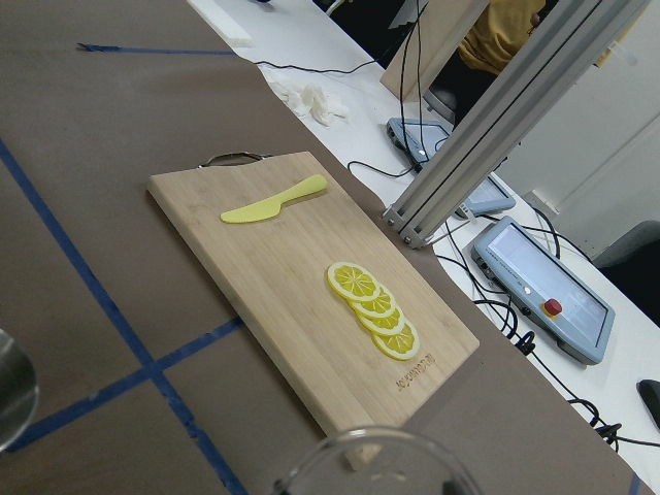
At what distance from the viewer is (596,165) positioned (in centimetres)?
216.8

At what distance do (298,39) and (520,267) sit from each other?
769 mm

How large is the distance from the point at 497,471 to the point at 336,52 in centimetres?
109.8

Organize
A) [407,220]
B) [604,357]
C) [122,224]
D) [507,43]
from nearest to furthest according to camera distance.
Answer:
[122,224] → [407,220] → [604,357] → [507,43]

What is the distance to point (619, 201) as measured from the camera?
7.103 ft

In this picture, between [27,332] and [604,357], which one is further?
[604,357]

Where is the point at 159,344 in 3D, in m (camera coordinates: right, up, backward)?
(-0.136, -0.078, -0.377)

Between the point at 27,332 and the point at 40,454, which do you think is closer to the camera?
the point at 40,454

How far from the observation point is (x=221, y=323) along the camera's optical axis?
417 mm

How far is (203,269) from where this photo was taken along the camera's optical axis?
44.6 centimetres

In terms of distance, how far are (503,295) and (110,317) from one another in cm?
69.1

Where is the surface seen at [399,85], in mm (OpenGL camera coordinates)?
(178, 420, -1244)

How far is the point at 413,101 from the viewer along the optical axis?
4.234 feet

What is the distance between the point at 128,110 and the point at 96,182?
130 millimetres

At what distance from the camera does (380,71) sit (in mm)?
1332

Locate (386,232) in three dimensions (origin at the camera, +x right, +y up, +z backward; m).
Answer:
(0.071, 0.017, -0.618)

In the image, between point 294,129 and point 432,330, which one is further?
point 294,129

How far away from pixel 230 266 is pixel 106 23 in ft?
1.403

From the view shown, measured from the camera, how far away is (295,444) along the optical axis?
37.7 cm

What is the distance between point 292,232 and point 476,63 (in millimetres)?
1229

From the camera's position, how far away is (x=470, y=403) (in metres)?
0.501

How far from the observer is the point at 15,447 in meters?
0.288

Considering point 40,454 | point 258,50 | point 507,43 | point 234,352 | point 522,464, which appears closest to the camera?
point 40,454
